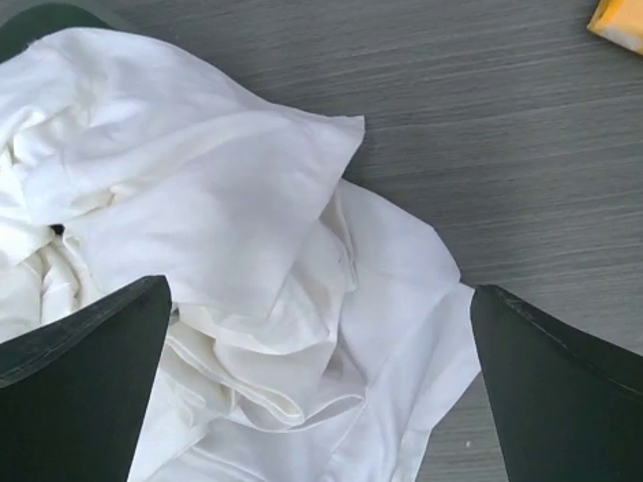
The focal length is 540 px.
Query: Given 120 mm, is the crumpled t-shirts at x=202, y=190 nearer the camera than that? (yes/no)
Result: no
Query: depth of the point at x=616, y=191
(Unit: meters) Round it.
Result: About 0.34 m.
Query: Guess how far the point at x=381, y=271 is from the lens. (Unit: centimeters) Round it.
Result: I'd say 28 cm.
